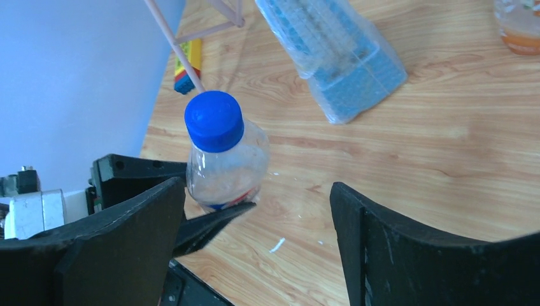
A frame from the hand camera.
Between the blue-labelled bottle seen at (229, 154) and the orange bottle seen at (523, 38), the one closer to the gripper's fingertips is the blue-labelled bottle.
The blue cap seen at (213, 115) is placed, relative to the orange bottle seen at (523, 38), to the left in this shot.
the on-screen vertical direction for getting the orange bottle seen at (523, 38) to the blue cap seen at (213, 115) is down
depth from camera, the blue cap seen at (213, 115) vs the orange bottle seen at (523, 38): closer
